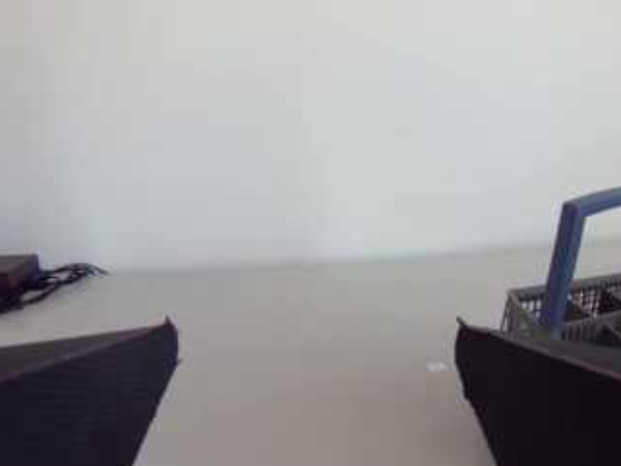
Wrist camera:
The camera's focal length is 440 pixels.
Please determine whether the point at (45, 115) is closer to the camera than the point at (57, 333). Return a boolean.
=> False
How far is the point at (358, 379) from where the picture was taken? Measure in centimetres.
=> 44.2
Identify the one closer to the camera: the point at (455, 436) or the point at (70, 267).
=> point at (455, 436)
Camera-to-point at (258, 33) range? Measure in centimetres.
=> 72.2
Guess how far the point at (161, 265) is from the lens. Measure in centimetres.
=> 82.1
Between the point at (258, 33) and the point at (70, 267), what's the distance? Measure in centimetres.
=> 57.6
